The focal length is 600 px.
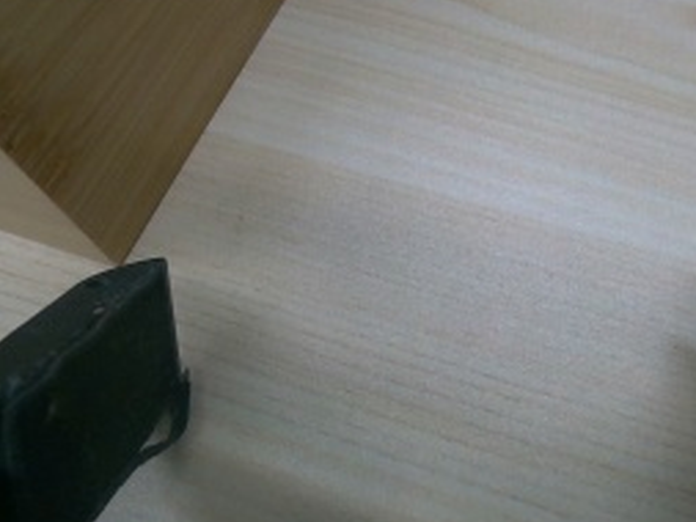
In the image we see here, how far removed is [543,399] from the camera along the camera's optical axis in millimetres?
95

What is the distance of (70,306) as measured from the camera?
6.8 cm

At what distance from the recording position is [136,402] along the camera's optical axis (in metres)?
0.07

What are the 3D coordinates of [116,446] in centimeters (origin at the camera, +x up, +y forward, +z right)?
(-2.1, 7.0, -2.6)

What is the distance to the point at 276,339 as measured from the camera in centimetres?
10.3

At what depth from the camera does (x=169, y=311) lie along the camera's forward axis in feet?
0.26

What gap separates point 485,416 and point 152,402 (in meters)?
0.05

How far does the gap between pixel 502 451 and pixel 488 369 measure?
0.043ft

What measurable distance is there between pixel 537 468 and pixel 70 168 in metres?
0.08

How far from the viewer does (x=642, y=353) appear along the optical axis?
0.10m

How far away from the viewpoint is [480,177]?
4.51 inches

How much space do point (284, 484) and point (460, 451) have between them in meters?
0.03

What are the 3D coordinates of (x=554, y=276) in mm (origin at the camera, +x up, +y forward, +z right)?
(-3, 104, 37)

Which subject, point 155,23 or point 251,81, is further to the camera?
point 251,81

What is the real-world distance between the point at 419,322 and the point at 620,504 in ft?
0.14

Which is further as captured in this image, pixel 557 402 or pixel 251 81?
pixel 251 81

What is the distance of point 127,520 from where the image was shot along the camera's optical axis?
9.3cm

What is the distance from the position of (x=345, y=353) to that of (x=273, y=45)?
73mm

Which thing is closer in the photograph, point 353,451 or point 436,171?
point 353,451

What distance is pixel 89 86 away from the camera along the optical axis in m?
0.09

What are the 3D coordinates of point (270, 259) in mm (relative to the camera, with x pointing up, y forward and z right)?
(0, 110, -14)
